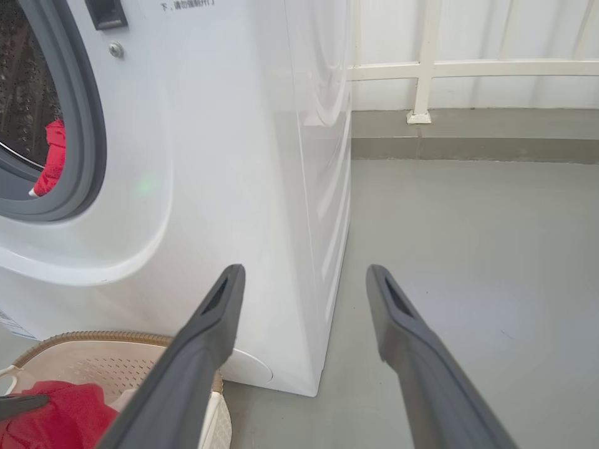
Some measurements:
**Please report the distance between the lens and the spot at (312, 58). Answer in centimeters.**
roughly 25.9cm

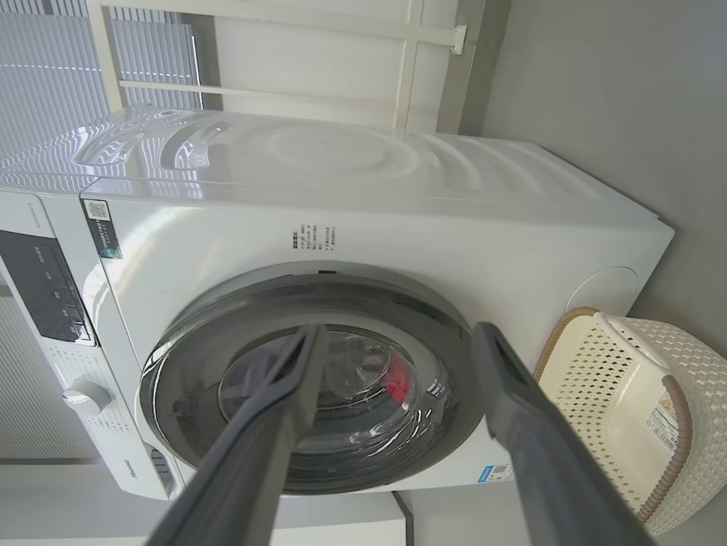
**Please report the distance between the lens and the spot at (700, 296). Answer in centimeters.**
roughly 43.4cm

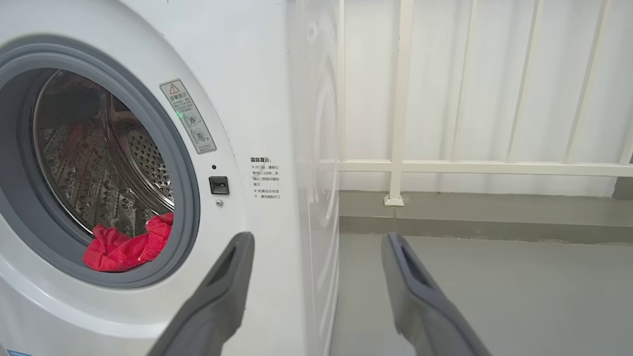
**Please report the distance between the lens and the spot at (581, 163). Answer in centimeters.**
roughly 117.5cm

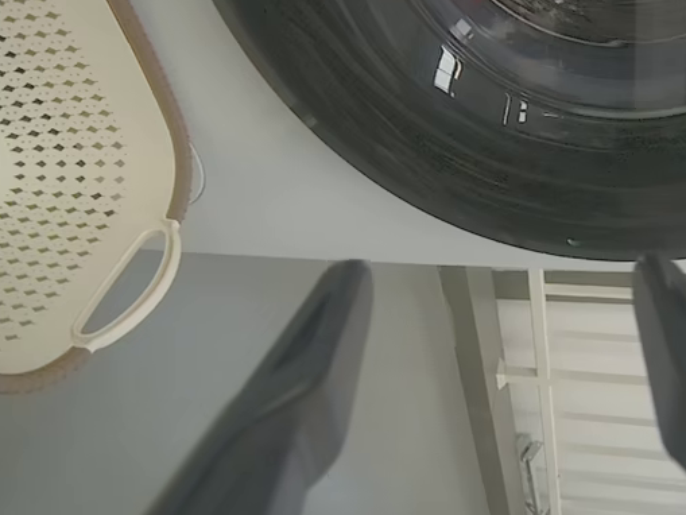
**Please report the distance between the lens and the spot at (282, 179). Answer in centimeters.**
roughly 54.3cm

